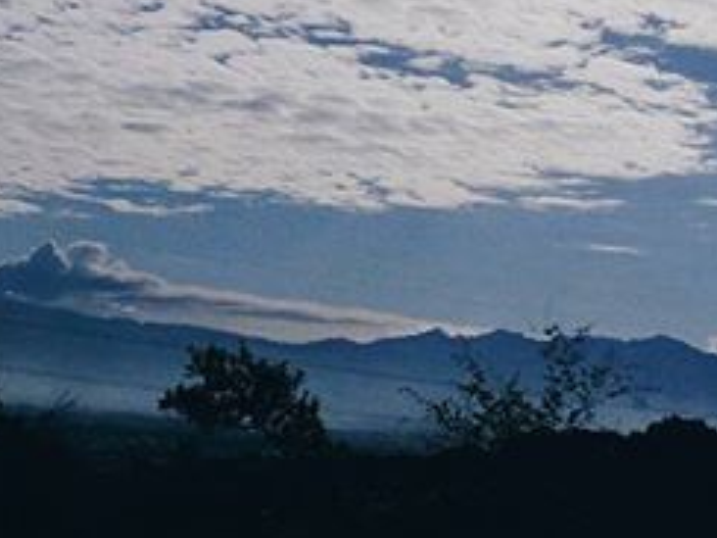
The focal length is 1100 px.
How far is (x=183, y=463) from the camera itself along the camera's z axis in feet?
165

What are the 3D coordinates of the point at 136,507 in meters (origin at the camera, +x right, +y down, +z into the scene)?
(-7.61, 8.26, 40.54)

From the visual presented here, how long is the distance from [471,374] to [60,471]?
23.3m

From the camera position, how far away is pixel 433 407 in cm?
5814

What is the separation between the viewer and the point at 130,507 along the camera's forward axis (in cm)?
4065

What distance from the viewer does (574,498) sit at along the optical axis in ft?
122

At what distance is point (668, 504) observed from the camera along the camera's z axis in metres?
37.0

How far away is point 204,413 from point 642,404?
24.4 metres

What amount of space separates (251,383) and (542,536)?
2941 cm

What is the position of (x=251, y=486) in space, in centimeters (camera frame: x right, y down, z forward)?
(-397, 830, 4402)

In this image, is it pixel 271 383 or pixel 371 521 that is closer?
pixel 371 521

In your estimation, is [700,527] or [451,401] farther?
[451,401]

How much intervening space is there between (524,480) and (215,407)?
1040 inches

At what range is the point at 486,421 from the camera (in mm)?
56849

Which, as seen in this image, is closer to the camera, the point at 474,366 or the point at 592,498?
the point at 592,498

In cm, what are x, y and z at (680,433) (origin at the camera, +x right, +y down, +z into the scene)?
(1215, 621, 4144)

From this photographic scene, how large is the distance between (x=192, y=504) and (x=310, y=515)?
181 inches

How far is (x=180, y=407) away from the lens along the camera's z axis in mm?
62672

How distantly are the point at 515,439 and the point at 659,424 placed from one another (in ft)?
18.3

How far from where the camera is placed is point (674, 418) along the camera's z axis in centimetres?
4187

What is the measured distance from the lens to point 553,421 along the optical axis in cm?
5688
